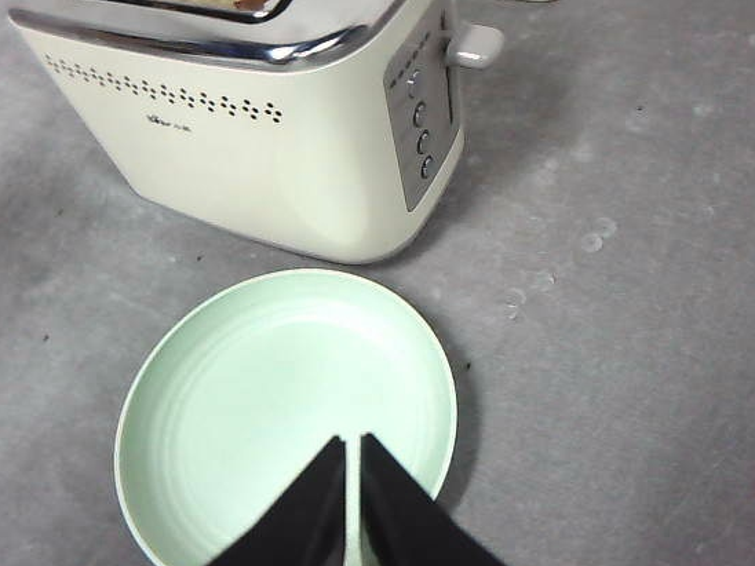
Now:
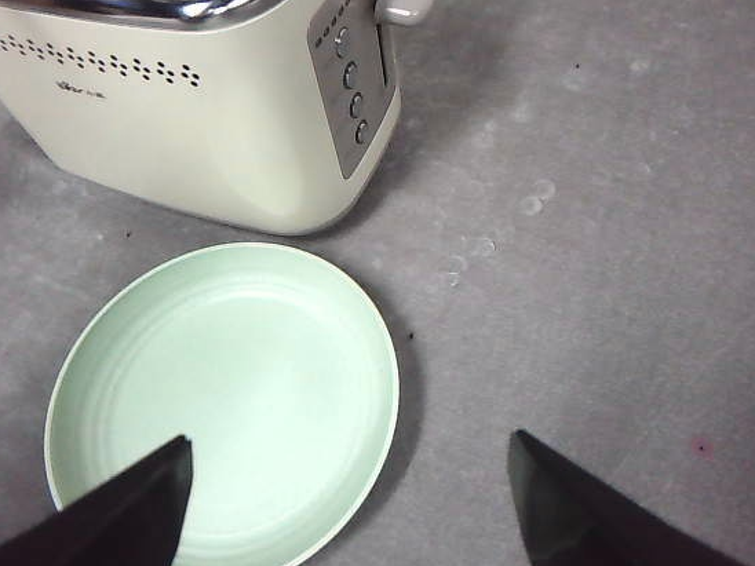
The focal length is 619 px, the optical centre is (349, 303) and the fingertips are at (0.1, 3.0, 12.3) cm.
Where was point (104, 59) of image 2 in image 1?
[194, 96]
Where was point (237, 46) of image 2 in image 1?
[318, 86]
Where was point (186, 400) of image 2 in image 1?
[248, 417]
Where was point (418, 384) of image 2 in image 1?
[475, 414]
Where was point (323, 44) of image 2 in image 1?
[396, 85]
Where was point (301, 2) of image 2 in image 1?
[379, 46]
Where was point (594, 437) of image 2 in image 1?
[653, 475]
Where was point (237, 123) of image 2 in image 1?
[312, 157]
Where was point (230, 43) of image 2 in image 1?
[312, 83]
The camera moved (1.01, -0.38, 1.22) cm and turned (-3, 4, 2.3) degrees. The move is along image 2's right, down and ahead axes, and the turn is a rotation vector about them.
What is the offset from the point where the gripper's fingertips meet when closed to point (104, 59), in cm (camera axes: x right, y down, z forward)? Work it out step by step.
In image 1: (194, 96)
Lens distortion: small
Corrected for the turn = (194, 96) rotated by (3, -4, -2.3) degrees = (134, 62)
Shift in x = 134 - 104 = 30 px
Pixels from centre = 134 - 349 = -215 px
Depth = (focal length · move right - pixels from centre · move ahead) / shift = (619 · 1.01 - (-215) · 1.22) / 30 = (625.19 - (-262.3)) / 30 = 887.49 / 30 = 29.6 cm
Right of the camera = (x - centre x) · depth / focal length = (104 - 349) · 29.6 / 619 = -11.7 cm
Down from the camera = (y - centre y) · depth / focal length = (59 - 303) · 29.6 / 619 = -11.7 cm
Offset = (right, down, depth) - fingertips = (-11.7, -11.7, 29.6) - (0.1, 3.0, 12.3) = (-11.8, -14.7, 17.3) cm
Would the fingertips close on that exact spot? no
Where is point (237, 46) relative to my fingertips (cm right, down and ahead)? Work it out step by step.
In image 1: (318, 86)
Lens distortion: small
Corrected for the turn = (318, 86) rotated by (3, -4, -2.3) degrees = (264, 50)
Shift in x = 264 - 237 = 27 px
Pixels from centre = 264 - 349 = -85 px
Depth = (focal length · move right - pixels from centre · move ahead) / shift = (619 · 1.01 - (-85) · 1.22) / 27 = (625.19 - (-103.7)) / 27 = 728.89 / 27 = 27.0 cm
Right of the camera = (x - centre x) · depth / focal length = (237 - 349) · 27.0 / 619 = -4.9 cm
Down from the camera = (y - centre y) · depth / focal length = (46 - 303) · 27.0 / 619 = -11.2 cm
Offset = (right, down, depth) - fingertips = (-4.9, -11.2, 27.0) - (0.1, 3.0, 12.3) = (-5.0, -14.2, 14.7) cm
Would the fingertips close on that exact spot? no
